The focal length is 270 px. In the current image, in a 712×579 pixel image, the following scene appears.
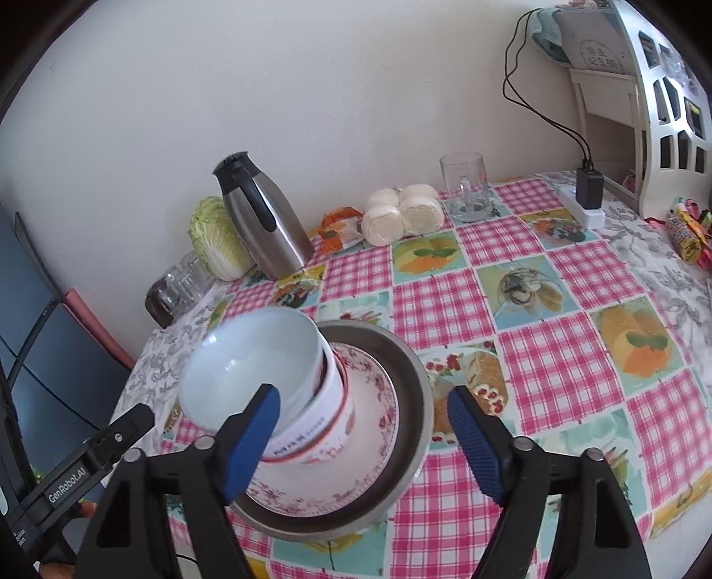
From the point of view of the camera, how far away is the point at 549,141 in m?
0.468

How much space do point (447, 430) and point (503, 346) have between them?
11.3 centimetres

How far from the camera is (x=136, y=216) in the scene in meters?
0.654

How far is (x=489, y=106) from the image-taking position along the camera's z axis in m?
0.445

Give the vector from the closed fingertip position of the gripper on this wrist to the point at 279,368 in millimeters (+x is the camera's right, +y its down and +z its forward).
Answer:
(-64, 5, 72)

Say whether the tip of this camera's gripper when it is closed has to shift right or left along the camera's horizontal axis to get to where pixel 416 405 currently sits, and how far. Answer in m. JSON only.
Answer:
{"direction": "right", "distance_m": 0.044}

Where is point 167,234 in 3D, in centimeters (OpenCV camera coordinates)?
(-64.4, -26.2, 71.2)

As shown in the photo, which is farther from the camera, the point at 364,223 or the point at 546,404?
the point at 364,223

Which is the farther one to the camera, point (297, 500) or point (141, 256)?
point (141, 256)

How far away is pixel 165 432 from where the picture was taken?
1.200 feet

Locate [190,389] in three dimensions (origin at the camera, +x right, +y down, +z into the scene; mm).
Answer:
(-127, 56, 169)

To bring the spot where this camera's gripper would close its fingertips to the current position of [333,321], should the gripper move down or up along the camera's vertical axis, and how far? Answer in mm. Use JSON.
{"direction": "up", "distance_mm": 27}

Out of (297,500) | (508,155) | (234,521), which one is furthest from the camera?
(508,155)

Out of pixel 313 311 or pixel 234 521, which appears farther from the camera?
pixel 313 311

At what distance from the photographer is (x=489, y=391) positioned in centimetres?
24.8

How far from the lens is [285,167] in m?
0.589

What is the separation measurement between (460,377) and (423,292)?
0.147 meters

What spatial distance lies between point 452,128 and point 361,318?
49.8 centimetres

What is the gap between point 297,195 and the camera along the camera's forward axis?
64.2cm

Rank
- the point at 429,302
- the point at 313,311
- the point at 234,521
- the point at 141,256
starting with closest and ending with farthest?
the point at 234,521 < the point at 429,302 < the point at 313,311 < the point at 141,256

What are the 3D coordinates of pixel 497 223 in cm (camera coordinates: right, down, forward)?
(24.3, -16.0, 42.4)

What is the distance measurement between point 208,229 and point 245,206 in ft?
0.436

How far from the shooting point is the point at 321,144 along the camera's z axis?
1.801ft

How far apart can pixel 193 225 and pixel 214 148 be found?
0.231 m

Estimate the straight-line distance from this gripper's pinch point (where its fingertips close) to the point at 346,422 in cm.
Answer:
9.3

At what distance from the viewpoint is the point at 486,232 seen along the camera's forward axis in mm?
415

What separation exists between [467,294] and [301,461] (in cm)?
28.6
